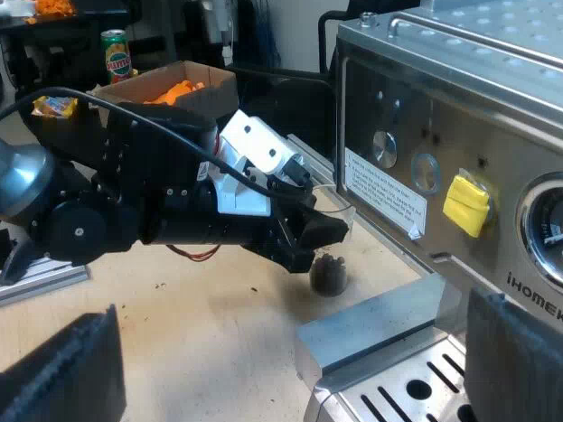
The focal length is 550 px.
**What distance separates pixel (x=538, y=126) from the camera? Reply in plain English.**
From the lens, pixel (x=538, y=126) is about 7.7 inches away.

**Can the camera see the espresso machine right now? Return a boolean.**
true

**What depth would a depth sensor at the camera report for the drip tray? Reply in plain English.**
The camera is separated from the drip tray by 16.2 inches.

